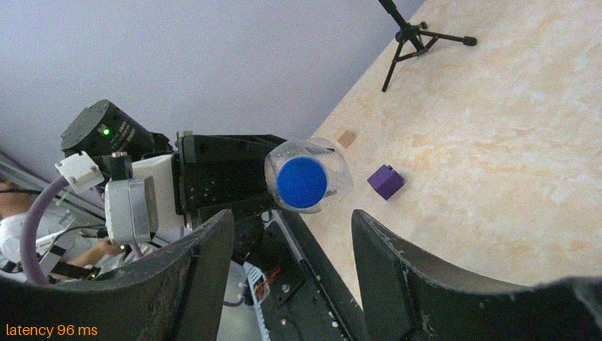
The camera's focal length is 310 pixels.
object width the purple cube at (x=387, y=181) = 0.043 meters
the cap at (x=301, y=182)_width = 0.029 meters
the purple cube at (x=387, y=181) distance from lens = 0.462 meters
